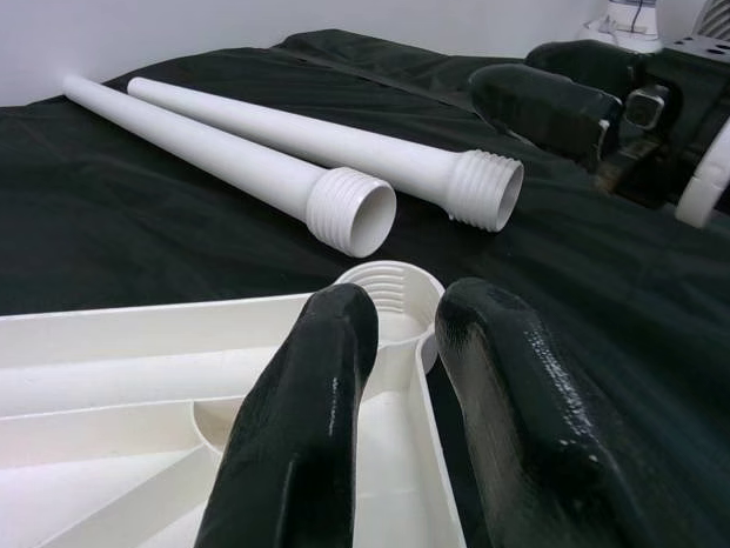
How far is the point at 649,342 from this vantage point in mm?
233

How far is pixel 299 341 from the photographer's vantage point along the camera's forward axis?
73 millimetres

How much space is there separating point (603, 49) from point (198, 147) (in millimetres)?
243

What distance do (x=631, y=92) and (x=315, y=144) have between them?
0.640 feet

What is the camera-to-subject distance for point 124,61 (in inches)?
18.01

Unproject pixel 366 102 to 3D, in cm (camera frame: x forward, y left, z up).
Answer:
(44.2, -0.1, 15.9)

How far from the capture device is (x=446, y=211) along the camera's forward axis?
305 millimetres

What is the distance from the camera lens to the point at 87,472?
0.172 metres

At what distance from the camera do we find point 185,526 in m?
0.158

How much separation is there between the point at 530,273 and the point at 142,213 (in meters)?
0.237

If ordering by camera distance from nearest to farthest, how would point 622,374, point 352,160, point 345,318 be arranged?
point 345,318 < point 622,374 < point 352,160

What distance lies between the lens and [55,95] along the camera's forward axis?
1.398ft

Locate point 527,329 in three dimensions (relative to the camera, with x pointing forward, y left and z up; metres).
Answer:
(0.071, -0.024, -0.008)

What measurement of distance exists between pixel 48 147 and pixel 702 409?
1.449ft

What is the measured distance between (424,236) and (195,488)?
0.602ft

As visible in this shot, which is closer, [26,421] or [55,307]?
[26,421]

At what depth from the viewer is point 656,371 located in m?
0.220

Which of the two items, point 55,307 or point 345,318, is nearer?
point 345,318

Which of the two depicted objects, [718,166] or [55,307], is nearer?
[718,166]

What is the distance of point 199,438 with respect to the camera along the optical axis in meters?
0.171

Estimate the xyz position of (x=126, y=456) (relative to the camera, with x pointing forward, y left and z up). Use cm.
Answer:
(17.5, 8.8, -6.7)

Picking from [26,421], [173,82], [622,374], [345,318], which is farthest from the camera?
[173,82]

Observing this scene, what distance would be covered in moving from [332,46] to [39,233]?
0.411m
